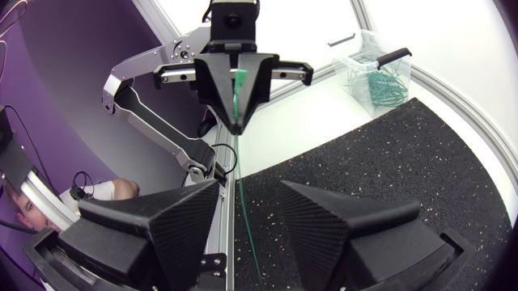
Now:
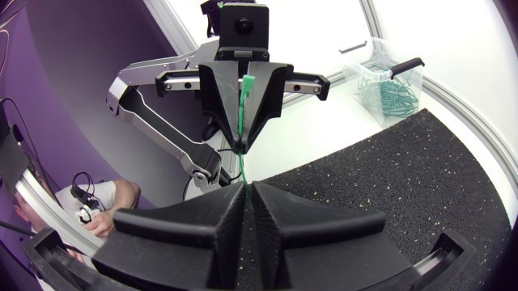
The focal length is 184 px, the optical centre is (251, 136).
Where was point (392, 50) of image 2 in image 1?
[382, 42]
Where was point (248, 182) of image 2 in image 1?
[243, 175]
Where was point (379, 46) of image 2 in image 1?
[368, 38]
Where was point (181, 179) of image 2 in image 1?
[178, 176]
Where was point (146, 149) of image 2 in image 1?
[142, 148]
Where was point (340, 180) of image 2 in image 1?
[331, 170]
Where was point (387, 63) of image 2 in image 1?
[376, 54]
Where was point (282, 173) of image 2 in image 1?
[275, 165]
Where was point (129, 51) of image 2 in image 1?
[121, 51]
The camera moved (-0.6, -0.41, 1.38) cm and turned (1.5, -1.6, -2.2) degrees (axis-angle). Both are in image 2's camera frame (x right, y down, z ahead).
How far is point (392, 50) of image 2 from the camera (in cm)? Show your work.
In image 1: (382, 42)
Lens distortion: too large to triangulate
Depth ≈ 38.3 cm
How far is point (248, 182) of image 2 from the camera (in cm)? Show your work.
In image 1: (243, 175)
Lens distortion: small
Without the rotation = (243, 175) rotated by (-1.5, 1.6, 2.2) degrees = (247, 180)
Shift in y = 180 - 182 = -2 px, too small to triangulate
Depth ≈ 51.5 cm
